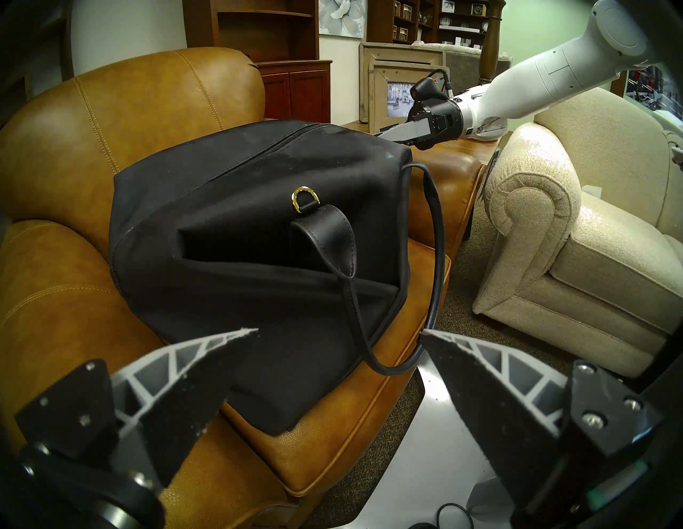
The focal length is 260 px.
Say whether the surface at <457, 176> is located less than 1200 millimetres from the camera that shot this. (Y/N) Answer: Y.
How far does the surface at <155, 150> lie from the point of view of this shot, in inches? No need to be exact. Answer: Roughly 21 inches from the viewpoint.
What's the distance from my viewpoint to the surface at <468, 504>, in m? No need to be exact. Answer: Roughly 0.50 metres from the viewpoint.
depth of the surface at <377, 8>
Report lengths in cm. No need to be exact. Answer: 228 centimetres, roughly.
